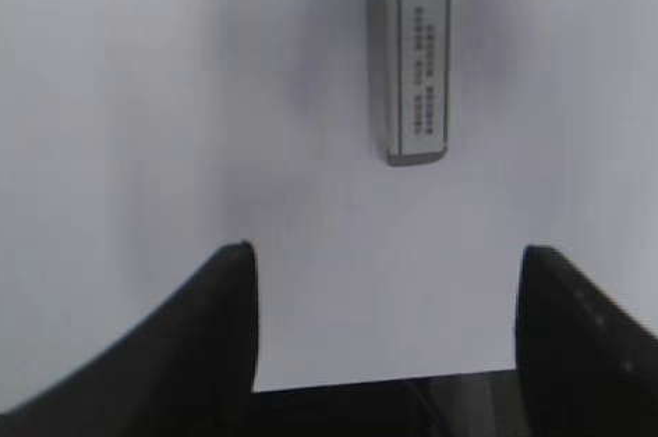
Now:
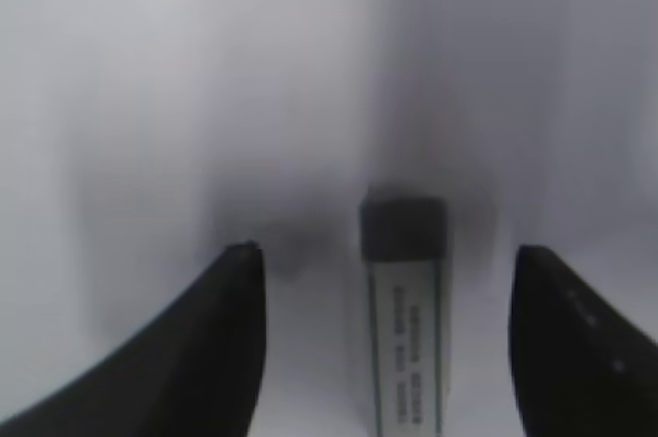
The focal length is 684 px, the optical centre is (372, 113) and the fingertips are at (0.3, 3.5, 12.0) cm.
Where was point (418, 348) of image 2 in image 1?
[433, 64]
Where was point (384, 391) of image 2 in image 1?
[405, 102]
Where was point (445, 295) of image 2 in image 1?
[453, 20]
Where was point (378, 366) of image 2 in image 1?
[401, 79]
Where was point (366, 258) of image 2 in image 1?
out of view
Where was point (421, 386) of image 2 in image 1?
[433, 99]
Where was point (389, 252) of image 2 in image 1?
out of view
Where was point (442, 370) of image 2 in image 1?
[448, 88]
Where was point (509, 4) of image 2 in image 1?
out of view
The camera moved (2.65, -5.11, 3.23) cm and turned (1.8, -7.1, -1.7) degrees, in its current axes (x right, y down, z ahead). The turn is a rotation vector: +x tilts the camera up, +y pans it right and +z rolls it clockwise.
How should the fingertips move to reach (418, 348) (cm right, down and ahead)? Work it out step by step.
In image 1: (433, 64)
Lens distortion: small
Without the rotation = (433, 64) rotated by (-1.8, 7.1, 1.7) degrees = (521, 88)
Disparity in y = 88 − 348 = -260 px
Pixels from centre = 88 − 113 = -25 px
Depth = (focal length × move down − pixels from centre × move ahead) ÷ disparity = (684 × (-5.11) − (-25) × 3.23) ÷ (-260) = (-3495.24 − (-80.75)) ÷ (-260) = -3414.49 ÷ (-260) = 13.1 cm
Right of the camera = (x − centre x) × depth ÷ focal length = (418 − 372) × 13.1 ÷ 684 = 0.9 cm
Down from the camera = (y − centre y) × depth ÷ focal length = (348 − 113) × 13.1 ÷ 684 = 4.5 cm
From the fingertips = (right, down, depth) − fingertips = (0.9, 4.5, 13.1) − (0.3, 3.5, 12.0) = (0.6, 1.0, 1.1) cm
Between the fingers? maybe
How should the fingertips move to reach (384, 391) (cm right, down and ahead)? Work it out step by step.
In image 1: (405, 102)
Lens distortion: small
Without the rotation = (405, 102) rotated by (-1.8, 7.1, 1.7) degrees = (491, 126)
Disparity in y = 126 − 391 = -265 px
Pixels from centre = 126 − 113 = 13 px
Depth = (focal length × move down − pixels from centre × move ahead) ÷ disparity = (684 × (-5.11) − 13 × 3.23) ÷ (-265) = (-3495.24 − 41.99) ÷ (-265) = -3537.23 ÷ (-265) = 13.3 cm
Right of the camera = (x − centre x) × depth ÷ focal length = (384 − 372) × 13.3 ÷ 684 = 0.2 cm
Down from the camera = (y − centre y) × depth ÷ focal length = (391 − 113) × 13.3 ÷ 684 = 5.4 cm
From the fingertips = (right, down, depth) − fingertips = (0.2, 5.4, 13.3) − (0.3, 3.5, 12.0) = (-0.1, 1.9, 1.3) cm
Between the fingers? no
